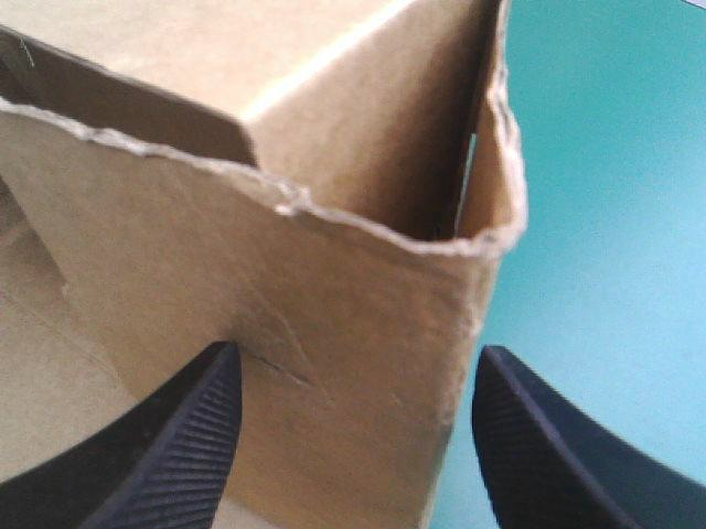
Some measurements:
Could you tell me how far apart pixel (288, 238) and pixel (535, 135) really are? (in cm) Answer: 27.6
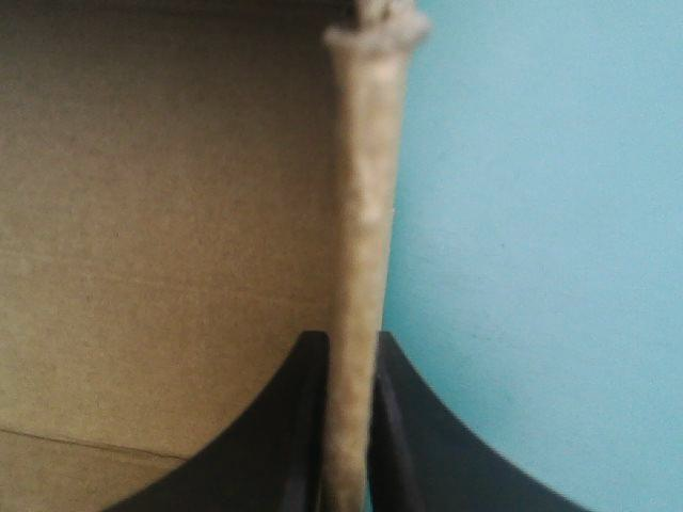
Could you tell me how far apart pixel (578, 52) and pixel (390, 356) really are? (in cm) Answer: 18.6
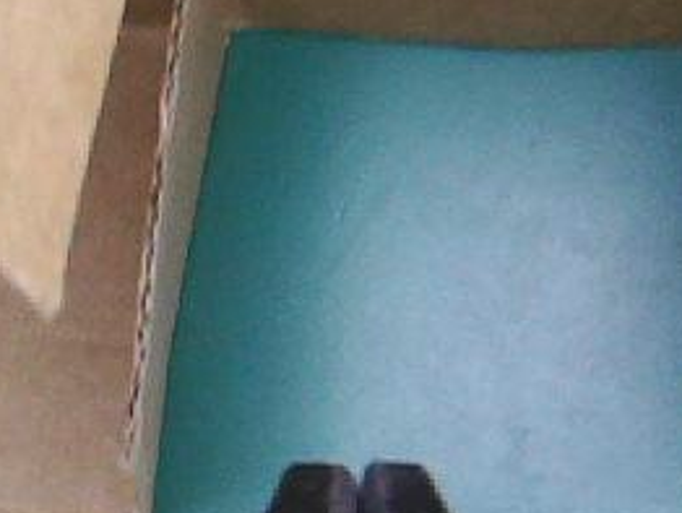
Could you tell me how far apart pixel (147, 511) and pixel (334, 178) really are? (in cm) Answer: 7.2
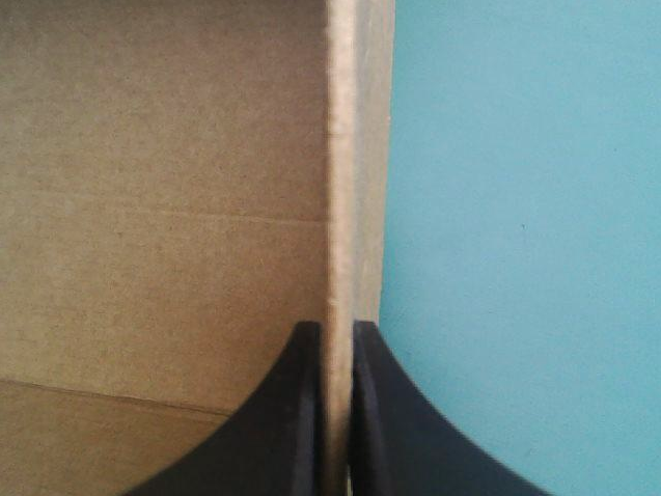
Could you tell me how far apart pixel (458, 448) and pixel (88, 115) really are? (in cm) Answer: 15.3
